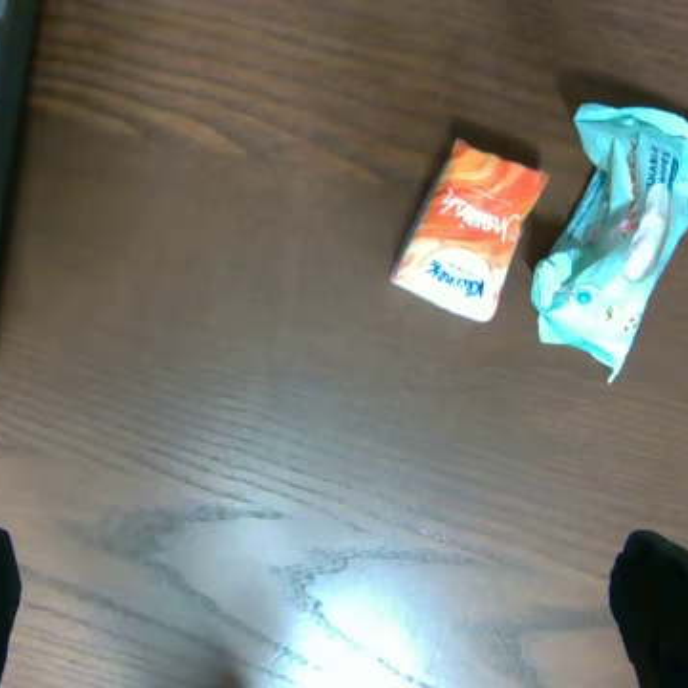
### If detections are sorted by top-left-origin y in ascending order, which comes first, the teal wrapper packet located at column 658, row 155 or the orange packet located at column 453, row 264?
the teal wrapper packet

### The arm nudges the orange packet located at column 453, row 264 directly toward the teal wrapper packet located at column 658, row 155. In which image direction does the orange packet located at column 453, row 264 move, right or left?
right

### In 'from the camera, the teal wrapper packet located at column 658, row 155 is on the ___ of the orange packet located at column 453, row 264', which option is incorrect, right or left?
left

